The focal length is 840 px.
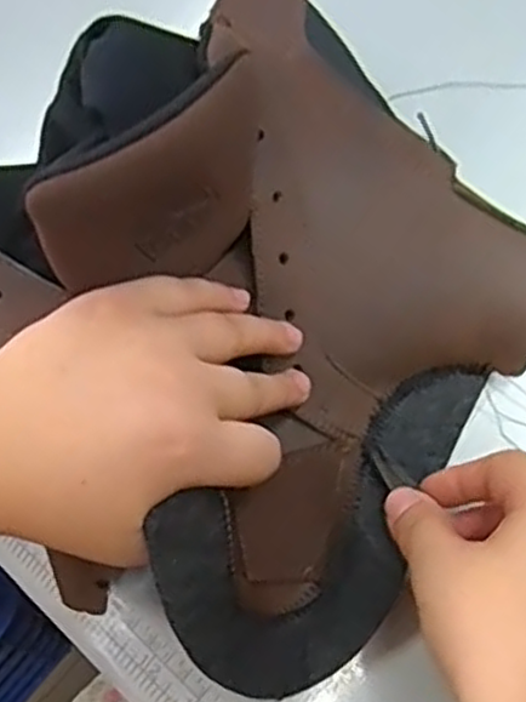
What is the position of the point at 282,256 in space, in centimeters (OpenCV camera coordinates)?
(0.8, -3.8, 35.6)

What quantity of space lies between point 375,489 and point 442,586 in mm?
79

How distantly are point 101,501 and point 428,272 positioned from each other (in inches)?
7.06

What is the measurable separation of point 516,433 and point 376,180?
125 millimetres

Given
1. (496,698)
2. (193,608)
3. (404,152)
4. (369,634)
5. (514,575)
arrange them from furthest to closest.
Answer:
(404,152), (369,634), (193,608), (514,575), (496,698)

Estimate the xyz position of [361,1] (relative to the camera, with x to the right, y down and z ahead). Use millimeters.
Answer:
(49, -175, 464)

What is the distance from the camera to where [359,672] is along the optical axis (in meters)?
0.326

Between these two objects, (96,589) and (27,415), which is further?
(96,589)

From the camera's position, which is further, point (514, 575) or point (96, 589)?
point (96, 589)

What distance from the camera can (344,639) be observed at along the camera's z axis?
0.328 m

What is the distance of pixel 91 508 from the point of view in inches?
10.70

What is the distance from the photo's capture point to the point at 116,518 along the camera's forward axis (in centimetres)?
27.6

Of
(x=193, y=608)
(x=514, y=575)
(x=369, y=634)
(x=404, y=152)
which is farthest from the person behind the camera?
(x=404, y=152)

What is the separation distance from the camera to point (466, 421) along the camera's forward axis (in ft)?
1.236

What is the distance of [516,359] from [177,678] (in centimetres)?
20.0

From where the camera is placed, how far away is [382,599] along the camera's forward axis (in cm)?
32.8

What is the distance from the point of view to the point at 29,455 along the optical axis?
0.266 meters

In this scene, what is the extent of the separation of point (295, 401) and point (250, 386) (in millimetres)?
35

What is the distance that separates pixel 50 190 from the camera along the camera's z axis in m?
0.267

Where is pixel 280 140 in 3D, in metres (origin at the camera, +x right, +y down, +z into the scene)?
(0.006, -0.081, 0.347)

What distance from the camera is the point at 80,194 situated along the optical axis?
27.4 centimetres

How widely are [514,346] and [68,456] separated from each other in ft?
0.673

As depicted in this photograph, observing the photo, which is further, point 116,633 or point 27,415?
point 116,633
